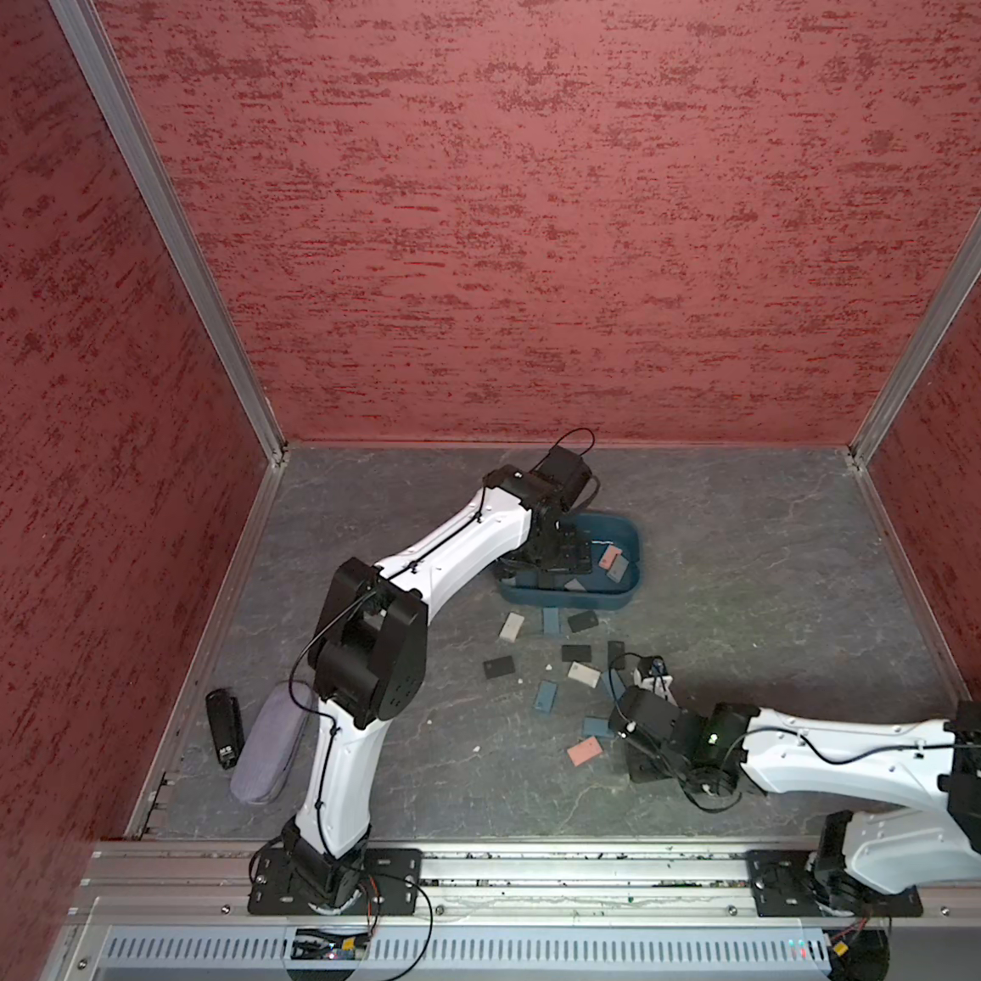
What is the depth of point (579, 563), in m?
0.855
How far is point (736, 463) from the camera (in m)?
1.215
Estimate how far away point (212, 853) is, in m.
0.788
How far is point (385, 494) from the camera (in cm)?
115.4
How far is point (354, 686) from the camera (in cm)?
54.4
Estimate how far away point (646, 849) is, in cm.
78.5
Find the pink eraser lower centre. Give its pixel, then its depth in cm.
(586, 750), 85.6 cm
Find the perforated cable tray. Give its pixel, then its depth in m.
(693, 950), 0.717 m
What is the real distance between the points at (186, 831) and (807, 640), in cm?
92.1
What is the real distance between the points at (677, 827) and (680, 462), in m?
0.662
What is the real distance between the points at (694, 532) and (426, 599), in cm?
67.9
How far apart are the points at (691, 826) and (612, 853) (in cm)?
10.9
